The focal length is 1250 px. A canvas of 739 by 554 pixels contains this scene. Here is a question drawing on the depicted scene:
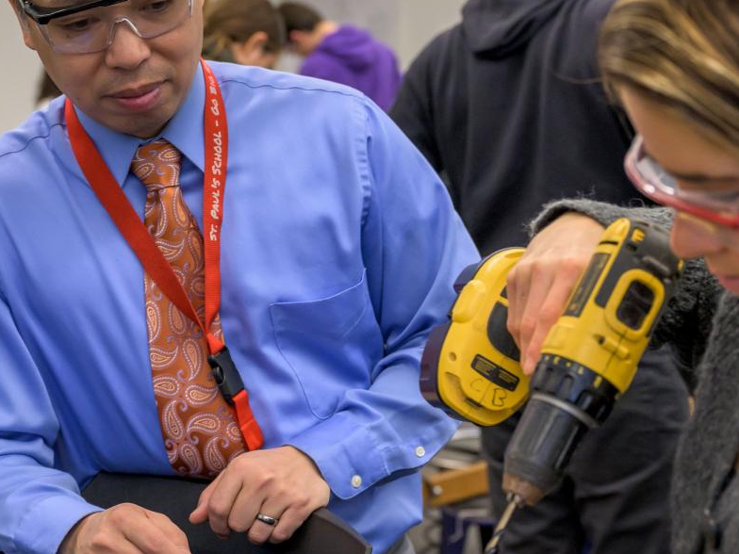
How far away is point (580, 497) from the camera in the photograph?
277cm

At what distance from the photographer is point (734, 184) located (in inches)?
35.7

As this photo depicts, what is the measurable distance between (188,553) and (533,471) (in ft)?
1.38

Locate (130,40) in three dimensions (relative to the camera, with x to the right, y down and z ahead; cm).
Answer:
(-29, -29, 153)

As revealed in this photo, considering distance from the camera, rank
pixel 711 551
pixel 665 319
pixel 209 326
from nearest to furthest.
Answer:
pixel 711 551, pixel 665 319, pixel 209 326

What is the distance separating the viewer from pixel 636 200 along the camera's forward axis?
2185mm

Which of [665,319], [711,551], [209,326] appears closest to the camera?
[711,551]

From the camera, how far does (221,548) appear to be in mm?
1535

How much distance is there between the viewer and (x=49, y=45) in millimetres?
1562

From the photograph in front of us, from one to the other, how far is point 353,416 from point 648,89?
0.79 m

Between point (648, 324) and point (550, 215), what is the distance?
263mm

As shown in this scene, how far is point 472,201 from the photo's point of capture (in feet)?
9.54

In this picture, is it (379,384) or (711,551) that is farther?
(379,384)

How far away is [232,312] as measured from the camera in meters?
1.60

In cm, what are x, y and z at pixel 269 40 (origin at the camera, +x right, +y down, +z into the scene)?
(-35, -82, 435)

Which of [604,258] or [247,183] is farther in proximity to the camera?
[247,183]

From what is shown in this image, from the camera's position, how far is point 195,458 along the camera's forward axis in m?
1.61

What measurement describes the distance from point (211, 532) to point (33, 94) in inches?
298

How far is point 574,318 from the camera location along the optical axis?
112 cm

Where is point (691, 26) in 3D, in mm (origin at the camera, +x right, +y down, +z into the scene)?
(230, -179, 894)

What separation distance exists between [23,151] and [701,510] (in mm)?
998

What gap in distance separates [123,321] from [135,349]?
0.04 metres

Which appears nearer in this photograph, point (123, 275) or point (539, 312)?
point (539, 312)
